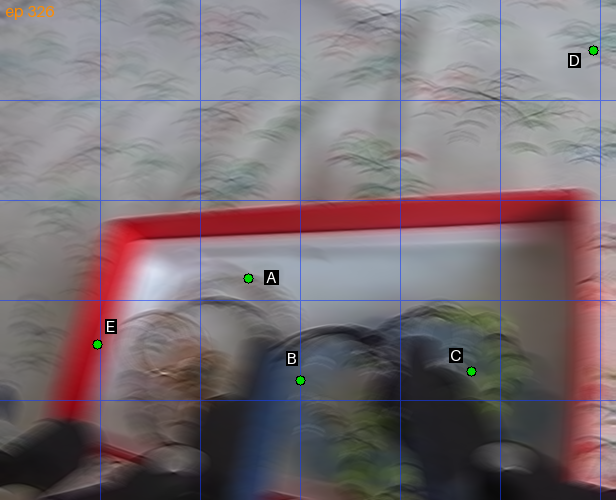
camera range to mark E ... 20.6 centimeters
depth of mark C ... 13.9 centimeters
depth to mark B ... 16.7 centimeters
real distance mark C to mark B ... 5.4 centimeters
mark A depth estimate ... 20.2 centimeters
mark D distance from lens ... 24.0 centimeters
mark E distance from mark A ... 6.9 centimeters
